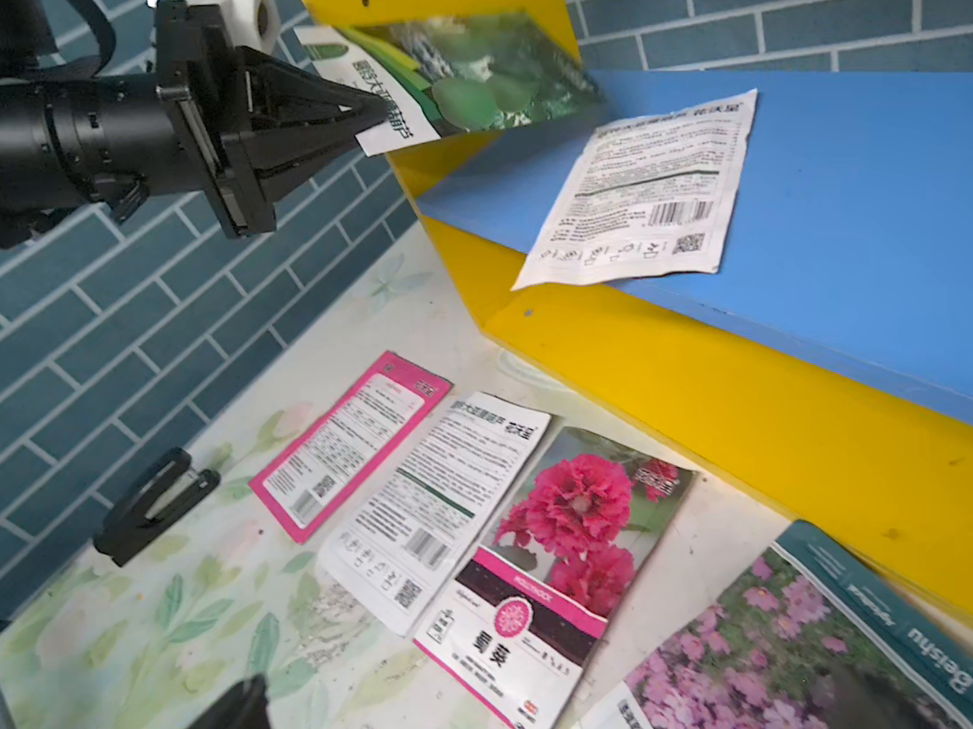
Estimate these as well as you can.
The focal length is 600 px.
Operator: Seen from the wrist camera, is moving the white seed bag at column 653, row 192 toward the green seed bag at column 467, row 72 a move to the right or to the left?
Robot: left
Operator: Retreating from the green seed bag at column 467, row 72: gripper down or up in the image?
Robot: down
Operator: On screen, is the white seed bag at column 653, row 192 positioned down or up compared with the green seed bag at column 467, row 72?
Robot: down
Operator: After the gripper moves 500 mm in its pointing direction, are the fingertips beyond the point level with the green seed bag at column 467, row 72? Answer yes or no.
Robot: yes
